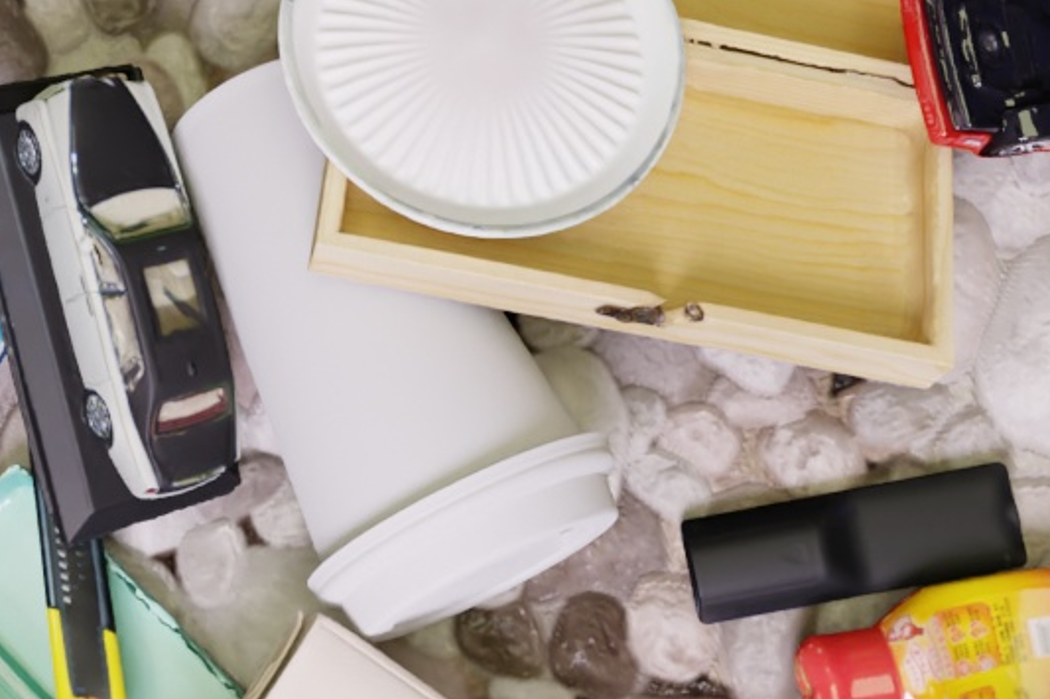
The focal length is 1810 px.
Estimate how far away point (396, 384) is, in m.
0.670
